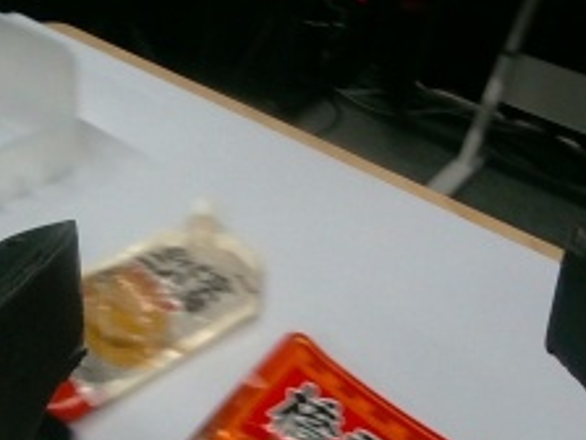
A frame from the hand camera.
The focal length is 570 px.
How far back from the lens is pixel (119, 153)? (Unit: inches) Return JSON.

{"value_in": 18.6}

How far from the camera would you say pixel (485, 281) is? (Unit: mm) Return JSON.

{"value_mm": 421}

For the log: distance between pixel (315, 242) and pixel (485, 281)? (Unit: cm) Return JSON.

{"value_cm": 12.6}

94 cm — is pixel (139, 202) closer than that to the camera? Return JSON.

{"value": true}

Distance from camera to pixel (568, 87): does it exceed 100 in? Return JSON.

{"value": false}

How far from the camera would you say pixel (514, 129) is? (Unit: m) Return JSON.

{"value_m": 2.090}

